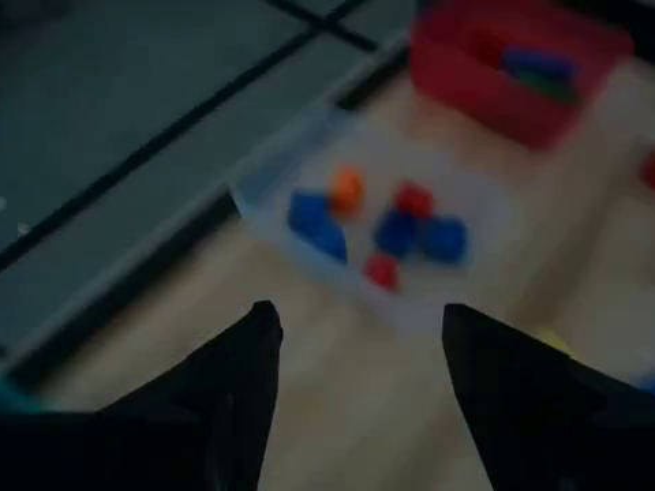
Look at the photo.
Q1. Quick one: the point at column 530, row 359 or the point at column 108, row 314, which is farther out from the camera?
A1. The point at column 108, row 314.

Q2. Measure the straight-line distance from the point at column 45, row 96 to the point at column 530, row 359.
A2. 2.23m.

Q3. dist the point at column 160, row 179 to the point at column 572, row 262?
A3. 1.45m.

Q4. In this picture, how far from the camera is the point at column 217, row 128?
A4. 1.67m.

Q5. Between the point at column 175, row 72 and the point at column 160, row 179, which is at greater depth?
A5. The point at column 175, row 72.

Q6. Please estimate how far the point at column 108, row 314 lies from the point at column 175, row 72.
A6. 1.75m.

